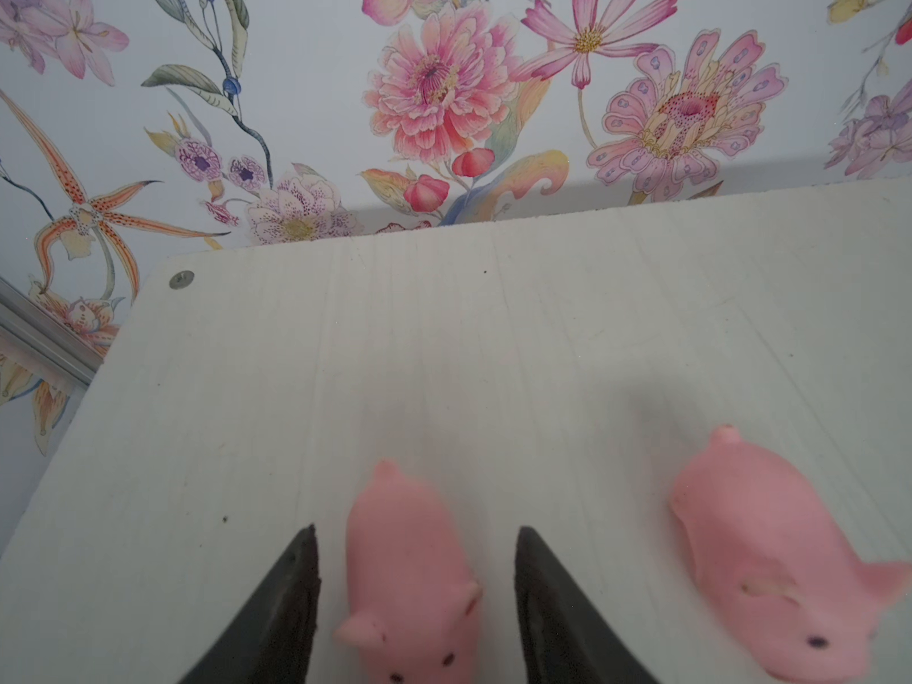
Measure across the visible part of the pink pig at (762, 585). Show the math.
Actual size ≈ 3.3 cm
Endpoints: (727, 628), (825, 508)
Size in pixels = √((825 - 727)² + (628 - 508)²) = 155 px
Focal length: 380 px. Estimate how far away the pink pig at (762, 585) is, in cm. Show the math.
Distance = focal length · actual size / size in pixels = 380 · 3.3 / 155 = 8.1 cm
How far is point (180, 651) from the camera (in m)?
0.101
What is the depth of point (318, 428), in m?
0.136
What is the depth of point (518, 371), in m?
0.141
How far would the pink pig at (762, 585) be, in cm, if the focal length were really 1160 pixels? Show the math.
Distance = focal length · actual size / size in pixels = 1160 · 3.3 / 155 = 24.7 cm
